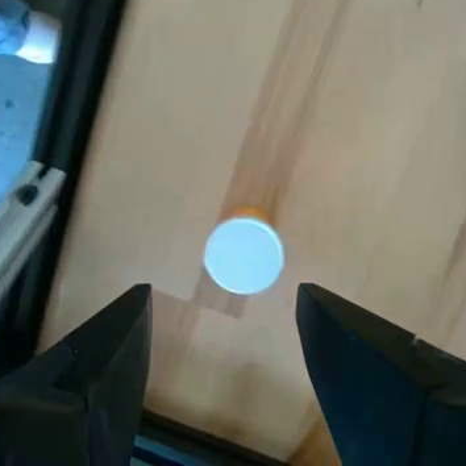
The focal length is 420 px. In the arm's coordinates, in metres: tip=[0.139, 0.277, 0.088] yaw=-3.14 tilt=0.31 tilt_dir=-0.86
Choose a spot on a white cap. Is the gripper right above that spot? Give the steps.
White cap: at (242, 254)
Where the gripper would land: (247, 268)
Error right in the image ≈ -0.002 m
Error up in the image ≈ 0.004 m
Image right, in the arm's axes = (cos(yaw), sin(yaw)) = (cos(-3.14), sin(-3.14)) = (-1.000, -0.002)
Image up, in the arm's axes = (-sin(yaw), cos(yaw)) = (0.002, -1.000)
Move = error right × image right + error up × image up = -0.002 × (-1.000, -0.002) + 0.004 × (0.002, -1.000) = (0.002, -0.004) m
Target = tip + move = (0.139, 0.277) + (0.002, -0.004) = (0.141, 0.273) m
Distance to move = √(0.002² + (-0.004)²) = 0.004 m
Lined up (within 0.02 m)? 0.004 < 0.02, so yes
